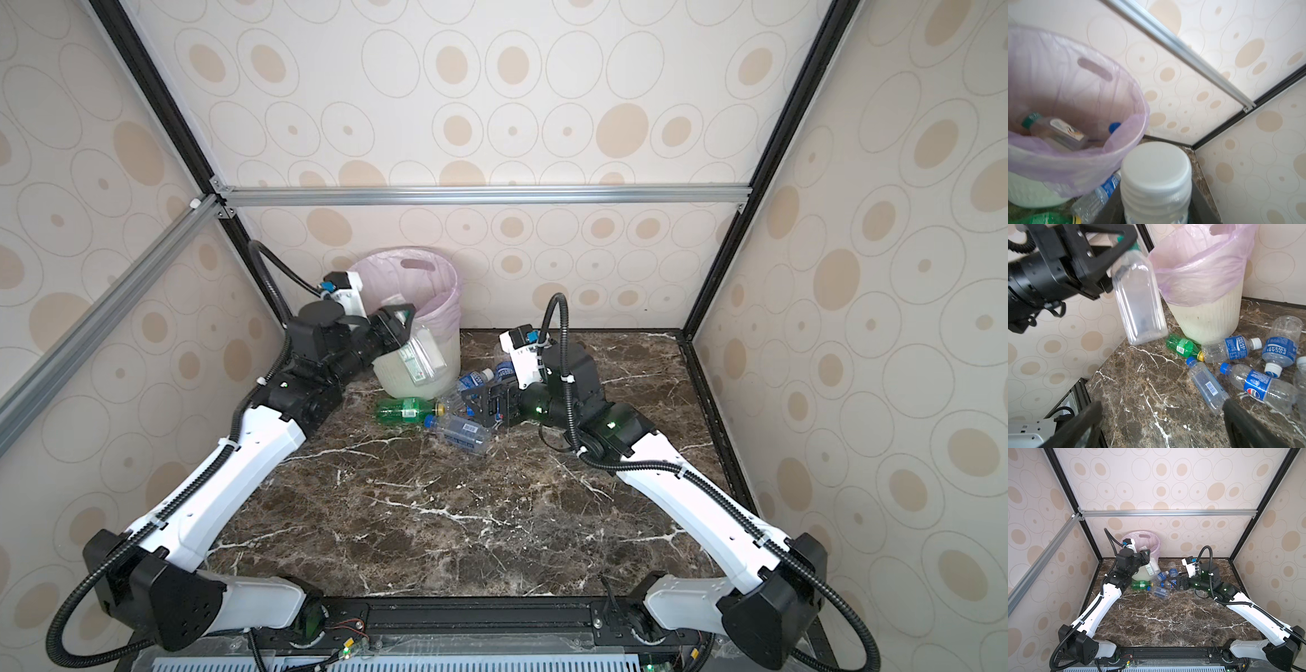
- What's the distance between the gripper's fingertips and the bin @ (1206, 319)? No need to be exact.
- ~30 centimeters
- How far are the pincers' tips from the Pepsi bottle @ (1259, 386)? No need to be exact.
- ~30 centimeters
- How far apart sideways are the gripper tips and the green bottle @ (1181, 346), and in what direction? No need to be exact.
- 7 centimeters to the right
